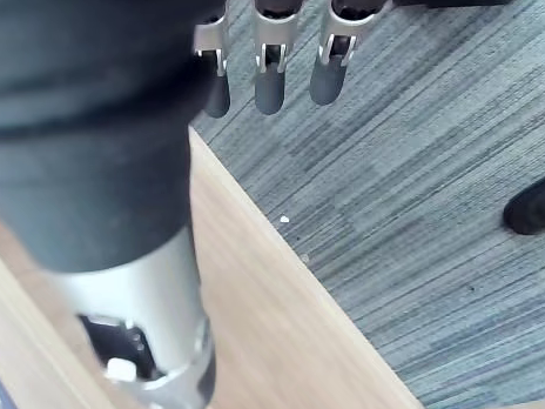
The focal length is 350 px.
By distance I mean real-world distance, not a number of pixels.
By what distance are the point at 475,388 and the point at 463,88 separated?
0.507m

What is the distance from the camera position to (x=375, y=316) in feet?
2.276

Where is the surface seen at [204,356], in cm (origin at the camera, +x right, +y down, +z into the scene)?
(-1.6, 3.6, 8.5)

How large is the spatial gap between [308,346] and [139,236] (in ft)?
2.205

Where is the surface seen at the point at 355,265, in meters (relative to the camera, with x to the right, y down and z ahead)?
(0.146, 0.108, 0.676)

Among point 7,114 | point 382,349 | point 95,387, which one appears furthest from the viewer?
point 382,349

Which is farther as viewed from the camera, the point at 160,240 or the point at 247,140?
the point at 247,140

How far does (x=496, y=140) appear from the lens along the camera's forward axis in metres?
0.564

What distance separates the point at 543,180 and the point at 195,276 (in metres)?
0.623

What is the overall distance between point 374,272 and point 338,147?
0.232m

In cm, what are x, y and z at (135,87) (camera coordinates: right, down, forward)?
(-1.9, -1.6, 4.6)

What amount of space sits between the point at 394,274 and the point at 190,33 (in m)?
0.665

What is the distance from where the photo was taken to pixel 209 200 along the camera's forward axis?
2.151 ft

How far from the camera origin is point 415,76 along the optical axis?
0.566m

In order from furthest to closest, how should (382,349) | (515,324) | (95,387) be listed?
(382,349), (515,324), (95,387)

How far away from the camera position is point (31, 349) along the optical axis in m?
0.269

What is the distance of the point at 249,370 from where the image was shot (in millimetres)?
722

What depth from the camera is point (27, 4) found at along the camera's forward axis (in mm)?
36

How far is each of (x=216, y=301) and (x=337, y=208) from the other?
0.293 metres

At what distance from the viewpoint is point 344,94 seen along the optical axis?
59.8 cm

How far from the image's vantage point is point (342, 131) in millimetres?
616

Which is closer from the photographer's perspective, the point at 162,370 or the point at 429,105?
the point at 162,370

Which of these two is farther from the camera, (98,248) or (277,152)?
(277,152)
